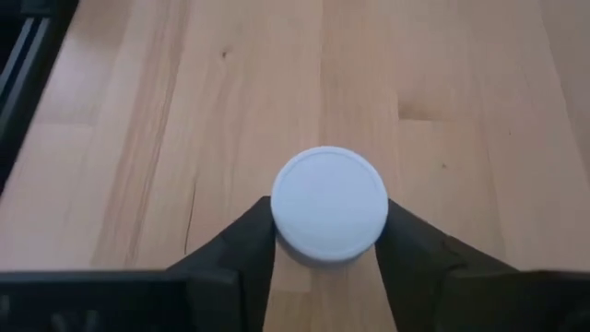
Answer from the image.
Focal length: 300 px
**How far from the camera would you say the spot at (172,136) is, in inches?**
7.1

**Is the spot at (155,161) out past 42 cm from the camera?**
no

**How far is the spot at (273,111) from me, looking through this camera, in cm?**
18.1

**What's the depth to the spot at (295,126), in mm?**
175

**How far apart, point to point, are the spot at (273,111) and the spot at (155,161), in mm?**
76

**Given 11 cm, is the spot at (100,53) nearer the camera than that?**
no

